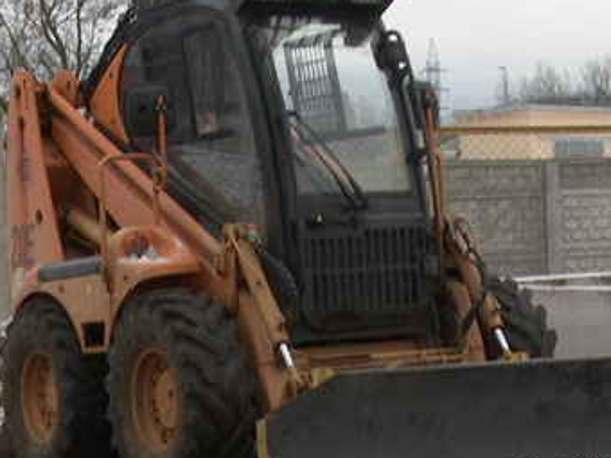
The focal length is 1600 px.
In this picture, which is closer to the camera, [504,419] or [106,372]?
[504,419]

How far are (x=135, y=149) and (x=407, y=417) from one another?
3019mm

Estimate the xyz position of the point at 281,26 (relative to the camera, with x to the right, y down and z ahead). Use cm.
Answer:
(-14, -116, 920)

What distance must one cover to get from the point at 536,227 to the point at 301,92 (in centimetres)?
839

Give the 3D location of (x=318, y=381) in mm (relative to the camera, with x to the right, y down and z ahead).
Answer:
(68, 765, 8002)

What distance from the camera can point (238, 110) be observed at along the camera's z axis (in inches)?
356

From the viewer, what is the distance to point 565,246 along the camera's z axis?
1719 cm

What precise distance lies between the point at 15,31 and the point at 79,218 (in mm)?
34481

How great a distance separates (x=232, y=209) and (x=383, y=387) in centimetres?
169

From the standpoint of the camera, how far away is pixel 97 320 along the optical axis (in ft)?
30.9

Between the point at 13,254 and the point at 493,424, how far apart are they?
435cm

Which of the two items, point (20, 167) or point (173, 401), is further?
point (20, 167)

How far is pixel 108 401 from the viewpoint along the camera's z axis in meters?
9.55

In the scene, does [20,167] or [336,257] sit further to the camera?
[20,167]

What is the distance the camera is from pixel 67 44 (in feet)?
142

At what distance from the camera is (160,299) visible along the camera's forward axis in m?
8.66

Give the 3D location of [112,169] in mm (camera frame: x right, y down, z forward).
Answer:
(-1189, -365, 9915)

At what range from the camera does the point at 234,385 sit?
26.7 feet

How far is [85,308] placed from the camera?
957 centimetres

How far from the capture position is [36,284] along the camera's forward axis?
10.3m

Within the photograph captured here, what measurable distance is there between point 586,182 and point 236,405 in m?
9.87
